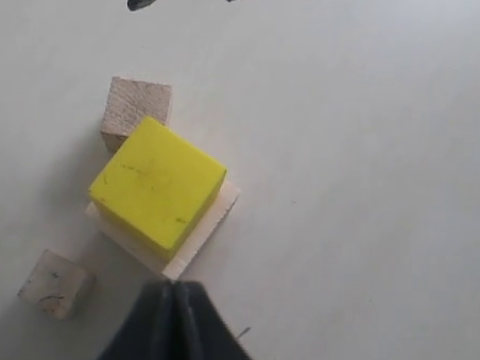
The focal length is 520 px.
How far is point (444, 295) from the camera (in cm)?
42.3
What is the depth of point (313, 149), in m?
0.454
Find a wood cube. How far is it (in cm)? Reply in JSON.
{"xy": [57, 281], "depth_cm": 38.7}
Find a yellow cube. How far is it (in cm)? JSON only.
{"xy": [156, 188], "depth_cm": 30.0}
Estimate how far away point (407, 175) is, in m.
0.449
